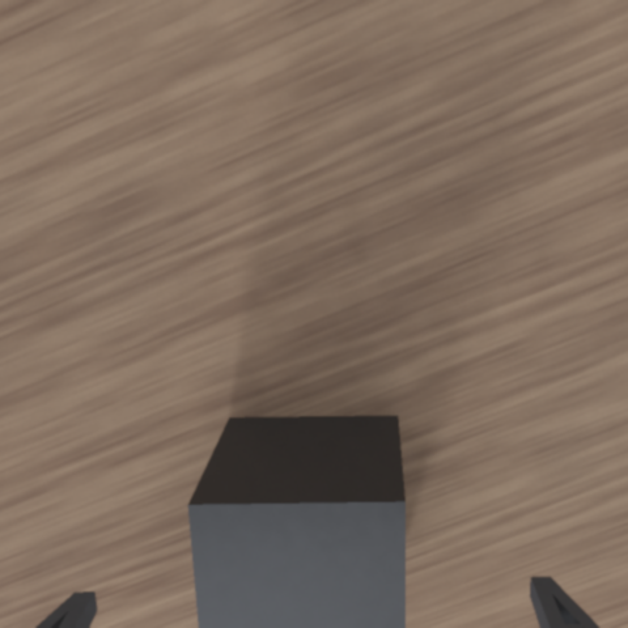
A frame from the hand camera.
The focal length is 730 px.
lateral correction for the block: left by 0.4 centimetres
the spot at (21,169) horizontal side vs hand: left
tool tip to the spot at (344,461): 4.0 centimetres
